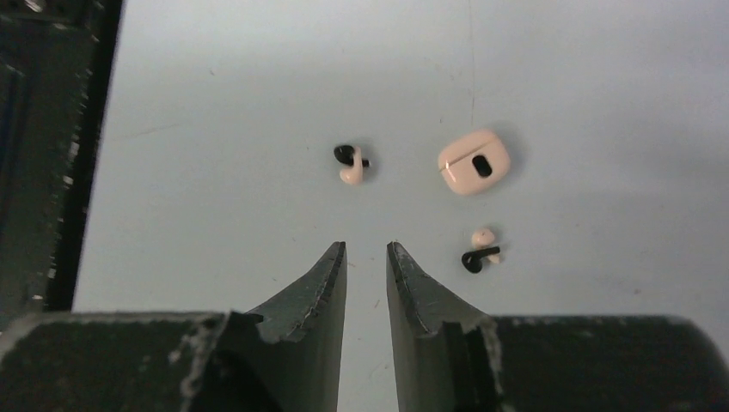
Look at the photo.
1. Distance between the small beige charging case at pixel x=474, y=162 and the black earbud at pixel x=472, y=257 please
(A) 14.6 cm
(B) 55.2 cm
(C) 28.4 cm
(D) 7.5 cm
(D)
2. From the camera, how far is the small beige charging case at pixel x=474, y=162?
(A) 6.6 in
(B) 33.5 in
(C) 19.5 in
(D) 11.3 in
(D)
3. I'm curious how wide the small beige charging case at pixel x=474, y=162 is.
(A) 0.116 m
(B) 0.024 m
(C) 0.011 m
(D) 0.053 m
(D)
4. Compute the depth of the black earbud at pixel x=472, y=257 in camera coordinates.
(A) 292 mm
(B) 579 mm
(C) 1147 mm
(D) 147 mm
(A)
